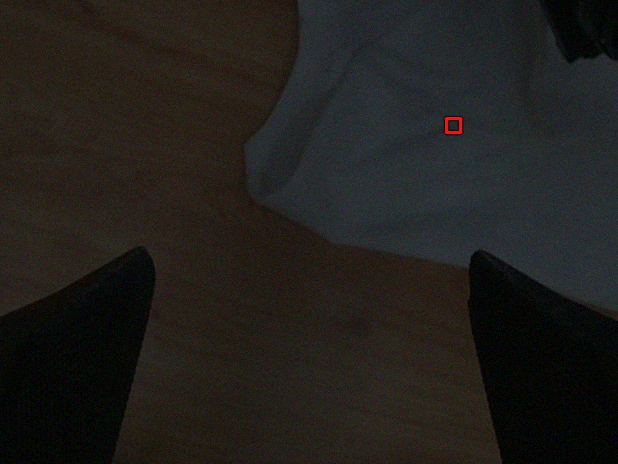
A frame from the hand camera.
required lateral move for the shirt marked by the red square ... Right
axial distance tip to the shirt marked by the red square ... 22.2 centimetres
